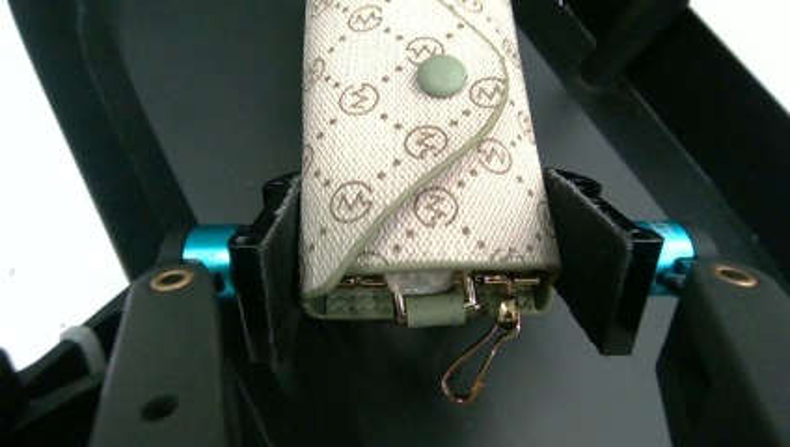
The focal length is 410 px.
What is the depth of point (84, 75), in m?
0.12
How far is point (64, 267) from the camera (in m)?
0.10
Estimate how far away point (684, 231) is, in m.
0.07
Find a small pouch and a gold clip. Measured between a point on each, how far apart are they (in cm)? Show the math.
Small pouch: pixel (429, 244), depth ≈ 7.6 cm
Gold clip: pixel (509, 319), depth ≈ 8.4 cm
Gap across the image ≈ 2.3 cm
Depth gap = 8.4 - 7.6 = 0.8 cm
Distance = √(gap across the image² + depth gap²) = √(2.3² + 0.8²) = 2.4 cm
